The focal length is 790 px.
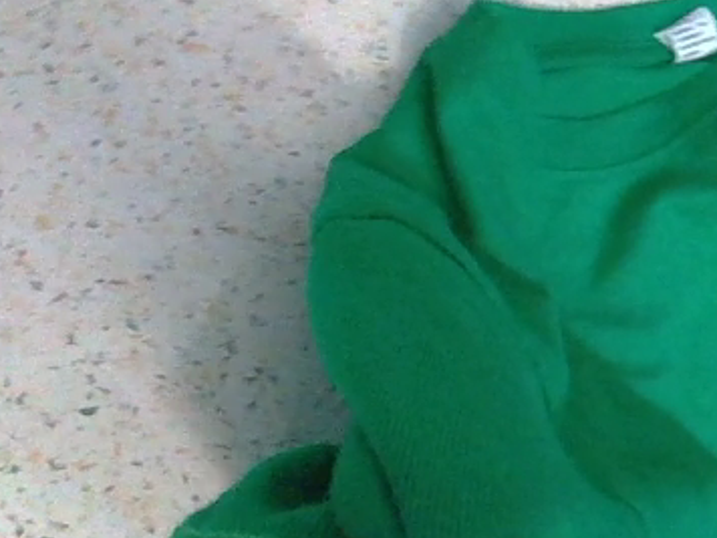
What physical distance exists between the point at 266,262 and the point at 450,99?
76 millimetres

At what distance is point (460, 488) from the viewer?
84 millimetres

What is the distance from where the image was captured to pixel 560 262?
26.6 centimetres

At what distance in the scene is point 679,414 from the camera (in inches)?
10.81

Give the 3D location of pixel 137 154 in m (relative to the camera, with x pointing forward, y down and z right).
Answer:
(0.233, -0.033, -0.063)

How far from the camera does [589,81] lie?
27.8cm

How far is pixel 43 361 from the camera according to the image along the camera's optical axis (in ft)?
0.71

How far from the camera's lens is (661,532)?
25.4cm

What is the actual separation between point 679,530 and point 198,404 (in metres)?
0.17

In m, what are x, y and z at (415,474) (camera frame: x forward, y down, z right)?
(0.085, 0.022, 0.006)

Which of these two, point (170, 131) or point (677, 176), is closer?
point (170, 131)

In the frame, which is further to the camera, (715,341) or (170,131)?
(715,341)

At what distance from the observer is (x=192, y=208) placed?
0.23 m

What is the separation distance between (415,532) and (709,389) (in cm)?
23.6

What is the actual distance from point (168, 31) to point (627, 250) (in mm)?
168

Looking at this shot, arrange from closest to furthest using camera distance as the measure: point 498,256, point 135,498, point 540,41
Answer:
point 135,498, point 498,256, point 540,41

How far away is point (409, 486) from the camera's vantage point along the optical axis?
0.277 feet

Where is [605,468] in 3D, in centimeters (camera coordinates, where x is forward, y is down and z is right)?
(24.9, 6.5, 8.1)

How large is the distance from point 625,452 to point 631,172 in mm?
101

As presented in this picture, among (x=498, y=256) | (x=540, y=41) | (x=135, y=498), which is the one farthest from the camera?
(x=540, y=41)

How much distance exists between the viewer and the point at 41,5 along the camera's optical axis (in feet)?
0.76

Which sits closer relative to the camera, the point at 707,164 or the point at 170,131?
the point at 170,131

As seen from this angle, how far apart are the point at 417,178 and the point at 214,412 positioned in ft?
0.30
